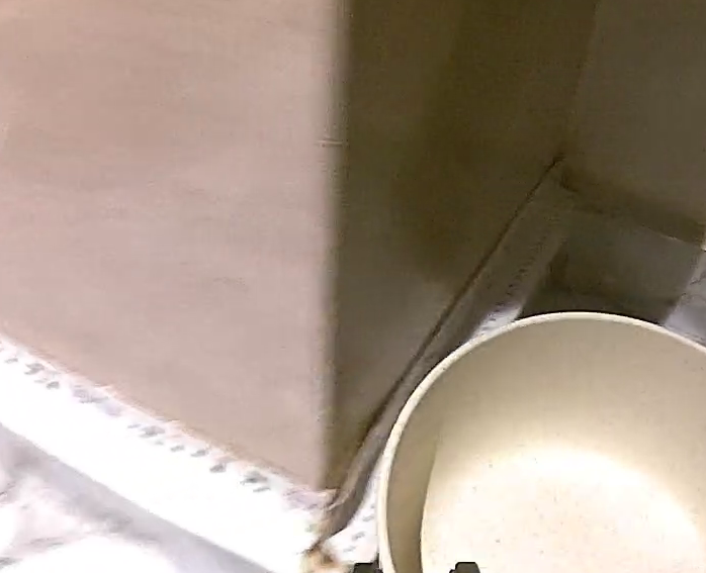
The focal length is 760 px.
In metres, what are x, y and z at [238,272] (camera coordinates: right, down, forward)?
(-0.026, -0.004, 0.174)

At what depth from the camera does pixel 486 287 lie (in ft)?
0.996

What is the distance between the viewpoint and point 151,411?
239 mm

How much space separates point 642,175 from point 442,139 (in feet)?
0.682

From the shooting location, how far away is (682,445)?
179 mm

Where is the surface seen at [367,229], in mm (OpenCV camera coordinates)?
(3, -13, 177)

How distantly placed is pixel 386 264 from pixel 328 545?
90 mm

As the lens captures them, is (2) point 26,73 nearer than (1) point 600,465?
Yes

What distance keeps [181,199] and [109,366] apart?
8.8 centimetres

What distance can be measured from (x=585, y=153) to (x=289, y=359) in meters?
0.248

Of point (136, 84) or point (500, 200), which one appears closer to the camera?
point (136, 84)

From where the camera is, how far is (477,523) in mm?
178

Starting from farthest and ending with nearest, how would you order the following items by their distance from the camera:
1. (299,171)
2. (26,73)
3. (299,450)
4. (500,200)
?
1. (500,200)
2. (299,450)
3. (26,73)
4. (299,171)

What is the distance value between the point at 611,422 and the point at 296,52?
12.3cm

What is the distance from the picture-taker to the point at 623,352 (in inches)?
7.11

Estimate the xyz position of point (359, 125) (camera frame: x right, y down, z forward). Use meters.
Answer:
(0.001, -0.033, 0.152)

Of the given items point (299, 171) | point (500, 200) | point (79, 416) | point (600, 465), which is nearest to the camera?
point (299, 171)

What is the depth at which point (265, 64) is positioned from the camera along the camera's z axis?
0.134 m

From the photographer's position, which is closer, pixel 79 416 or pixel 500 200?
pixel 79 416

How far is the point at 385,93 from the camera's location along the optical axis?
6.17 inches

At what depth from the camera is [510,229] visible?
1.062 ft

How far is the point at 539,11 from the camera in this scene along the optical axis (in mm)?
240

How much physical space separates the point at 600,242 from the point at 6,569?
0.326 metres
